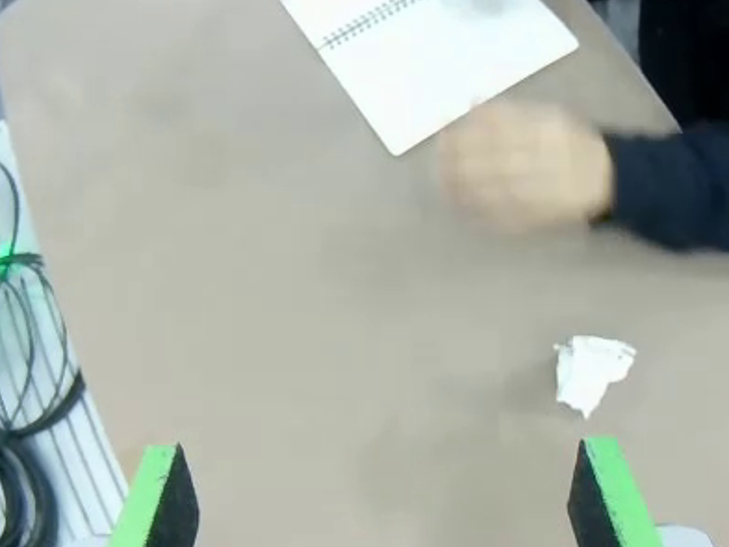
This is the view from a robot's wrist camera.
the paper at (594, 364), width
About 66 millimetres
